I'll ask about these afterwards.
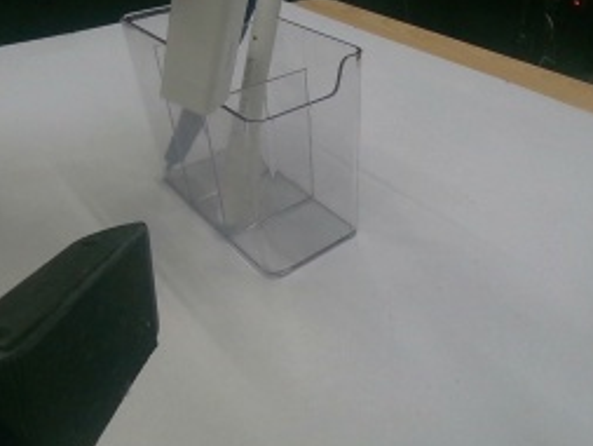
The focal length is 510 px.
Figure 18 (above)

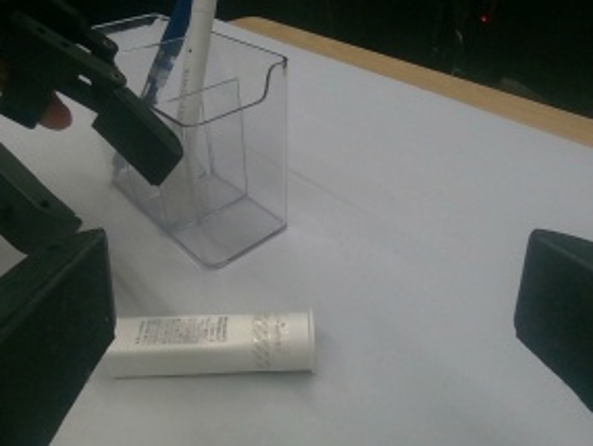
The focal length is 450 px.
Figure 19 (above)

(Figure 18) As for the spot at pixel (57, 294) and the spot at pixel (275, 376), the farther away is the spot at pixel (275, 376).
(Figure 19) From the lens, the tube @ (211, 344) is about eighteen centimetres away.
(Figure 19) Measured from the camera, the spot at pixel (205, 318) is nineteen centimetres away.
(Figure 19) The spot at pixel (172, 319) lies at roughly nineteen centimetres from the camera.
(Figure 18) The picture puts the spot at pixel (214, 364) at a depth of twenty-two centimetres.
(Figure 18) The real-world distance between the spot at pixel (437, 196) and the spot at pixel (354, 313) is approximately eleven centimetres.
